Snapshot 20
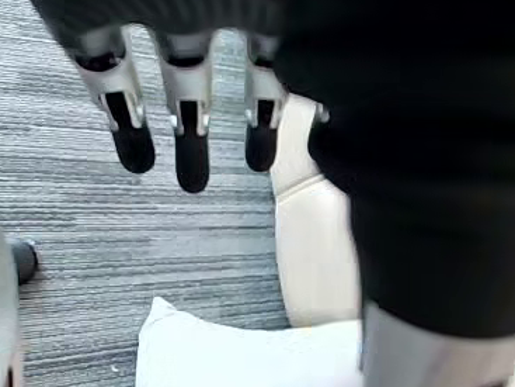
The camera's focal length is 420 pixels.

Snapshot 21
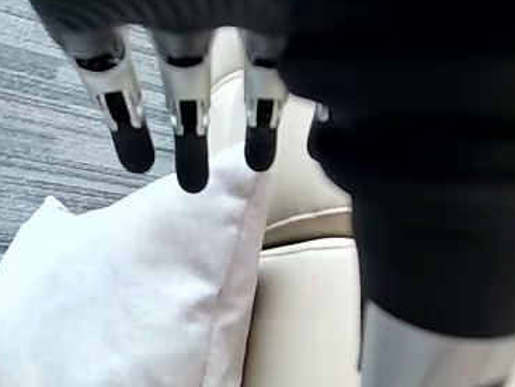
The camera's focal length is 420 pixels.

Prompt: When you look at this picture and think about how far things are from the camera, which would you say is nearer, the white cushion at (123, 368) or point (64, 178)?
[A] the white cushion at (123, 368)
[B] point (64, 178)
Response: [A]

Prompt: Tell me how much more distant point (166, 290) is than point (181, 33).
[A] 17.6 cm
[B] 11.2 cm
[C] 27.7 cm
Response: [A]

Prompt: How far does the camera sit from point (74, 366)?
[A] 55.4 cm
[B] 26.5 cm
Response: [B]

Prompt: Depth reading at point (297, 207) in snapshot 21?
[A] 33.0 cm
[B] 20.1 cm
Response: [A]

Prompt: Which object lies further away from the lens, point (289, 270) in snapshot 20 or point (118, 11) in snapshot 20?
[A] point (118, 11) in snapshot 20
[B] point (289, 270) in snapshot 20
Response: [B]

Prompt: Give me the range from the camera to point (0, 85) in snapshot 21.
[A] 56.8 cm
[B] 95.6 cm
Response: [A]

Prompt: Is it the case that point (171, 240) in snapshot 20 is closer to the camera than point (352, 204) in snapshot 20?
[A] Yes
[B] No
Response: [B]

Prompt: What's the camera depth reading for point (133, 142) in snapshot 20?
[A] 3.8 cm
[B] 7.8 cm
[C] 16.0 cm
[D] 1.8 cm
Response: [C]

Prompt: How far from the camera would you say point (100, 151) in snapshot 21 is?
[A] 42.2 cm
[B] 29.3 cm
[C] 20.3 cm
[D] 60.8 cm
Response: [D]

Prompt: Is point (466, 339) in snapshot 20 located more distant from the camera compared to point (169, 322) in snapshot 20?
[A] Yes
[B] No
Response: [B]

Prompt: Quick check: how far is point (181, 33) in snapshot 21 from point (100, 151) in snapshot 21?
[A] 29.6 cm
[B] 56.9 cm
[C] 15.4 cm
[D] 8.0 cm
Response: [B]

